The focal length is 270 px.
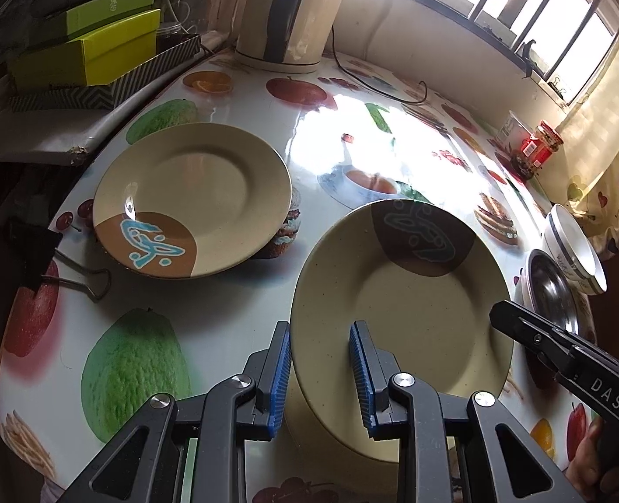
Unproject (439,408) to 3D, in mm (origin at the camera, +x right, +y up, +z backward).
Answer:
(37, -45, -61)

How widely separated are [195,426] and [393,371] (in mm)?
68

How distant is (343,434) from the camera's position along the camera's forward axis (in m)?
0.095

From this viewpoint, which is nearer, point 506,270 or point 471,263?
point 471,263

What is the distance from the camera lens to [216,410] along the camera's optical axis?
63 mm

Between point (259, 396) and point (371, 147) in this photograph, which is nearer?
point (259, 396)

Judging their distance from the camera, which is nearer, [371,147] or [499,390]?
[499,390]

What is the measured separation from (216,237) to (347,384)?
0.117 m

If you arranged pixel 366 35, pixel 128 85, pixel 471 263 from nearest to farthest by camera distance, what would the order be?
pixel 471 263 → pixel 128 85 → pixel 366 35

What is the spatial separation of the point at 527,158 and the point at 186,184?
0.596 metres

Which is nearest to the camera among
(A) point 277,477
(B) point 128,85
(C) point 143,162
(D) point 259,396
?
(D) point 259,396

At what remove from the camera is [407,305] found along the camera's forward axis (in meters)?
0.140

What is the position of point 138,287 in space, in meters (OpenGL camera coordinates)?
(-0.109, -0.022, -0.145)

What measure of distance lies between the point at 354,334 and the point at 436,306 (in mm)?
65

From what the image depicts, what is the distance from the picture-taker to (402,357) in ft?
0.419

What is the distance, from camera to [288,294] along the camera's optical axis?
0.170 meters

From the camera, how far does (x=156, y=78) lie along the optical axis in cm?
27.9

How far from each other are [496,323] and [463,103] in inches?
26.11

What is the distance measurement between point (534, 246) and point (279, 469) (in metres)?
0.417

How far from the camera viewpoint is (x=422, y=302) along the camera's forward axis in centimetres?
14.2

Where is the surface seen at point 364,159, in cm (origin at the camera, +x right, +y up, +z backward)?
(5.6, 9.6, -26.5)

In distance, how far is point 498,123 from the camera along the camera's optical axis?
0.552 meters

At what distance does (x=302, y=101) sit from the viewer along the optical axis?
300 mm
